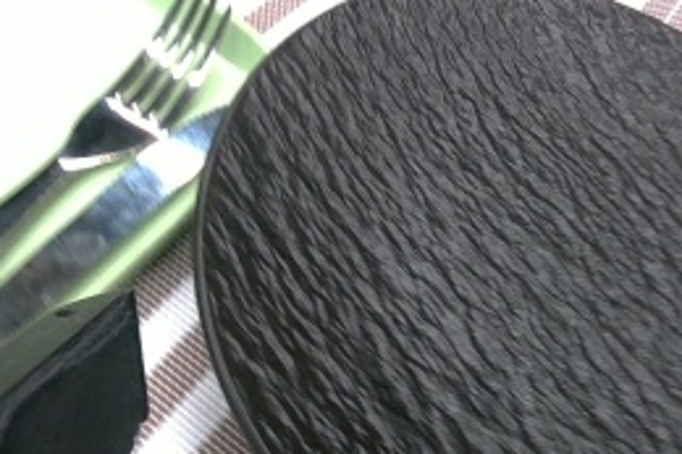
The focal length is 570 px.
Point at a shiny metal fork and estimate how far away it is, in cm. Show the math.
Position in the image: (132, 119)
Edge pixels: (94, 166), (222, 6)
Size in the image = sqrt((222 - 94)^2 + (166 - 6)^2) = 205 px
Physical size: about 6.6 cm
Depth = focal length * physical size / size in the image = 570 * 6.6 / 205 = 18.4 cm
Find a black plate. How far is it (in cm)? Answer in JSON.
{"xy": [507, 174], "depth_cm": 18.2}
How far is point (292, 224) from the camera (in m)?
0.153
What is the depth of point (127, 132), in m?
0.171
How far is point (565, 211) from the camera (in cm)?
18.0
